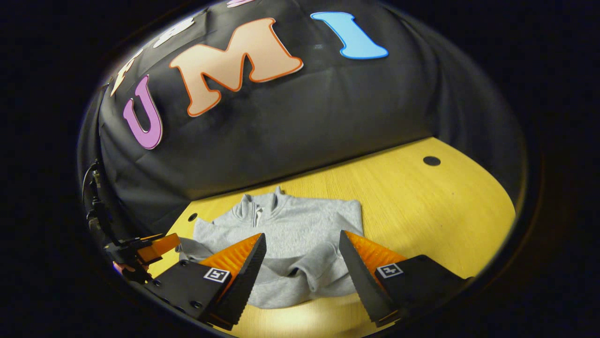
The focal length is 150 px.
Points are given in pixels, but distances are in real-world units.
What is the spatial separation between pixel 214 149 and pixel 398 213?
52.3 cm

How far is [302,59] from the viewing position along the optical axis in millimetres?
311

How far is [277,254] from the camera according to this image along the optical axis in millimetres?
225

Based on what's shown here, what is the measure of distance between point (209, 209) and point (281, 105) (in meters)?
0.46

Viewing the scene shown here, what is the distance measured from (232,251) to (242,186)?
1.354 ft

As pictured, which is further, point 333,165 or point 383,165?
point 333,165

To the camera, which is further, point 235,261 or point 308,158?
point 308,158

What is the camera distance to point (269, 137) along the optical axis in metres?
0.41

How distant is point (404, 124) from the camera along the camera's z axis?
362 millimetres

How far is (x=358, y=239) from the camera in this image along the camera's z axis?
118 millimetres

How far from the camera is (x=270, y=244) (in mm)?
249

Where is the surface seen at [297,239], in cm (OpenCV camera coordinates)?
(-0.6, 13.6, 24.6)

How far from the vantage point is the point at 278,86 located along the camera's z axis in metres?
0.35

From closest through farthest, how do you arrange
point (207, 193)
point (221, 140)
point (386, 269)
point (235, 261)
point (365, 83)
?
1. point (386, 269)
2. point (235, 261)
3. point (365, 83)
4. point (221, 140)
5. point (207, 193)

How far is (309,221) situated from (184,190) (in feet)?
1.81

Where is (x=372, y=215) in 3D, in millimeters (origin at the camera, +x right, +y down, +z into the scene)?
(138, 93, 252)

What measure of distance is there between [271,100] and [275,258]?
0.42 m

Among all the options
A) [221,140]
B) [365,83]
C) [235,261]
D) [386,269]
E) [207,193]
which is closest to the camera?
[386,269]

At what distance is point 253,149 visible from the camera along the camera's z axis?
1.387 ft

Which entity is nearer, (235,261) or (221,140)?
(235,261)

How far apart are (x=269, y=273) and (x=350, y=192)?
25.6 cm

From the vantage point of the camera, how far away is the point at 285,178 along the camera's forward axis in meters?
0.48

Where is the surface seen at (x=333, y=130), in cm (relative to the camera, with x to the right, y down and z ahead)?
(9.0, -13.1, 39.3)
